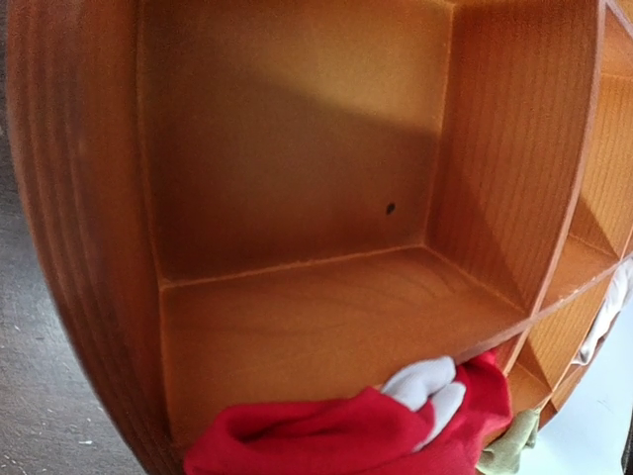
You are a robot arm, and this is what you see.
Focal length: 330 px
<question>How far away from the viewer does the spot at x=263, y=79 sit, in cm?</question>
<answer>6.6 cm</answer>
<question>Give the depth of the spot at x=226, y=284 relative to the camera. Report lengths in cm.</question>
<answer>8.2 cm</answer>
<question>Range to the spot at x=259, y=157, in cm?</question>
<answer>7.3 cm</answer>
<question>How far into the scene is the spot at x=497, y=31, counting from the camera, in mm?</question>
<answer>67 mm</answer>
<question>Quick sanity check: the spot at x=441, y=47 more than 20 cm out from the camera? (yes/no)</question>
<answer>No</answer>
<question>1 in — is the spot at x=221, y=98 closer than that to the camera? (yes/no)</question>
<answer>No</answer>
